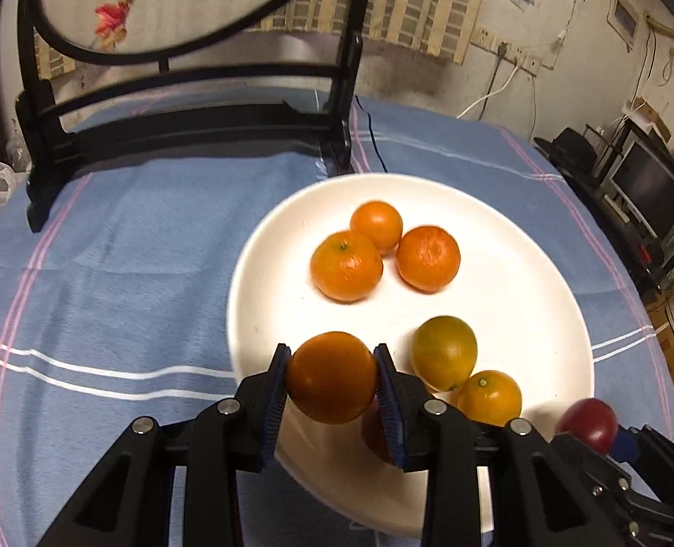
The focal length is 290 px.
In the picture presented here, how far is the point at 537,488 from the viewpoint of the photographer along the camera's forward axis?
0.040 m

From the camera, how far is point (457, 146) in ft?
1.264

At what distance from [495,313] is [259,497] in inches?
7.73

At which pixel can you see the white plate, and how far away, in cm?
(547, 301), 19.5 cm

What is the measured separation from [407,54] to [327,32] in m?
0.295

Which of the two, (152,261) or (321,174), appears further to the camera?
(321,174)

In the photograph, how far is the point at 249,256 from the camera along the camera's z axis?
15.2 centimetres

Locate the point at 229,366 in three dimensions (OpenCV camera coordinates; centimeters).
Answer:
(-5.8, 5.1, 14.4)

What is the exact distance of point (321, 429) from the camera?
0.400ft

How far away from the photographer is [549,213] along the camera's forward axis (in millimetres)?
323

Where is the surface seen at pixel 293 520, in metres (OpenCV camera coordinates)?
(-0.020, 0.118, 0.099)

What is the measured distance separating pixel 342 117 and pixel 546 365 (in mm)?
274

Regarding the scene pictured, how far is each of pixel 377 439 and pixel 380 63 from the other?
1.000 meters

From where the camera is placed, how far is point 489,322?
0.189m

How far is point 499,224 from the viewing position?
0.227 m

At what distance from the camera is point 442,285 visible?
185 mm

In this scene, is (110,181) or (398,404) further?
(110,181)

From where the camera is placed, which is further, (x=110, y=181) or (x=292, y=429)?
(x=110, y=181)
